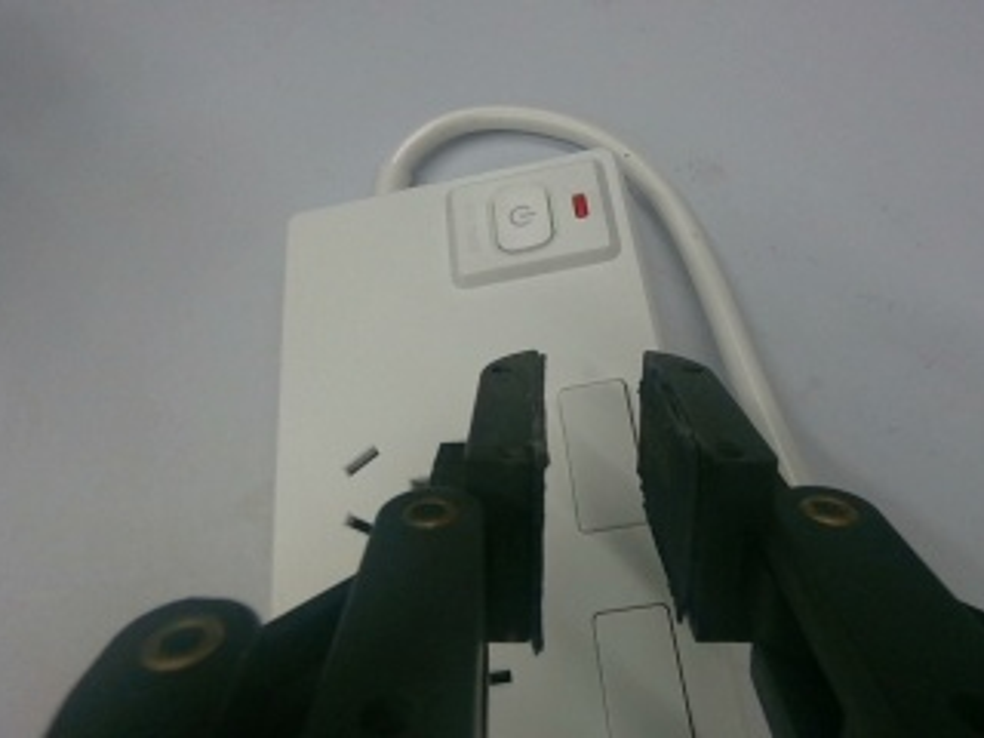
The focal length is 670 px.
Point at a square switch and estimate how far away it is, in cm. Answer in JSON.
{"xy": [524, 219], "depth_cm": 15.4}
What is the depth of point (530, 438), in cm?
8.0
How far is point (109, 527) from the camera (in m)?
0.17
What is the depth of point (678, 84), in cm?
19.7
